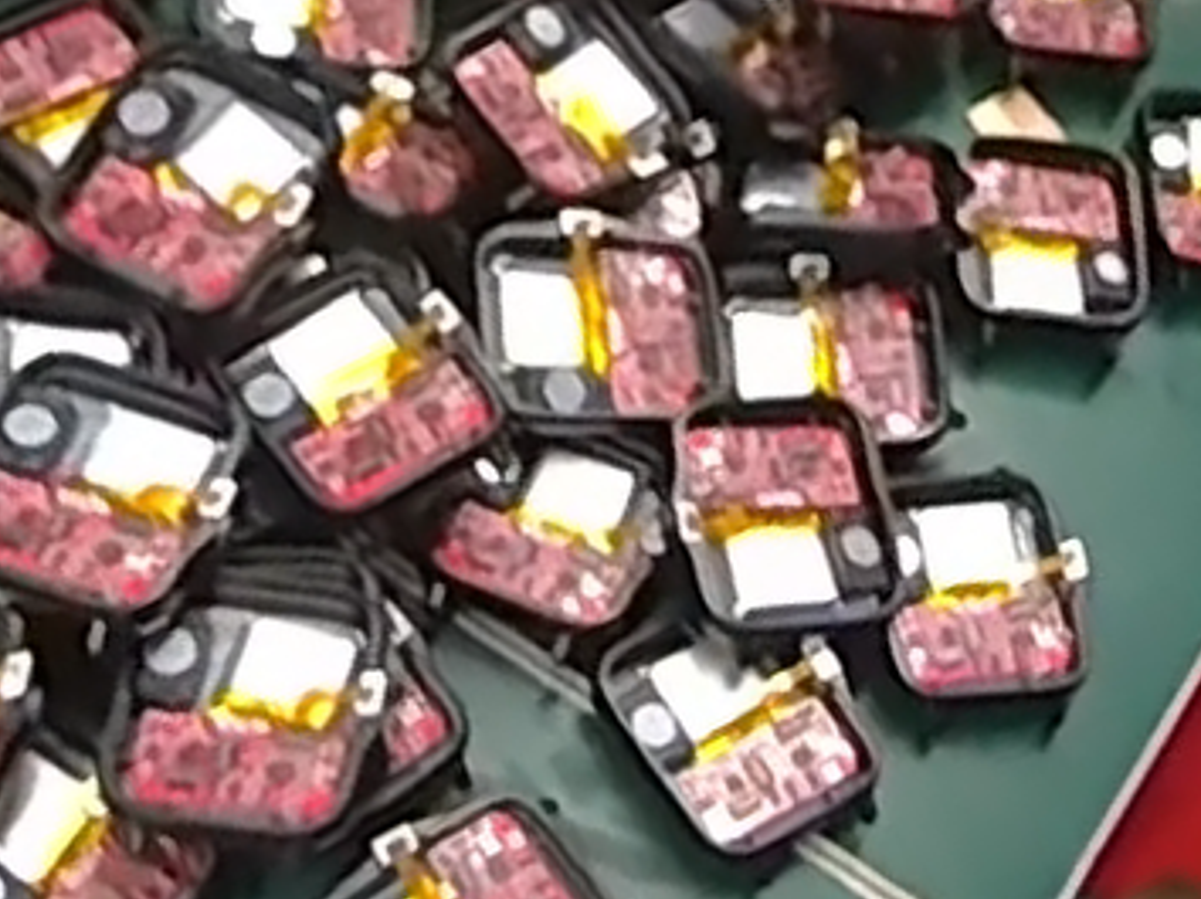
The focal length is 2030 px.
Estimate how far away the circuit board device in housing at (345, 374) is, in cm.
32.8
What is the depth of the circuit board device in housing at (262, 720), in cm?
30.0
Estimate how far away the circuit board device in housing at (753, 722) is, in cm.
33.4
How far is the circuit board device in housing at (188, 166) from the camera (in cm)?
32.7
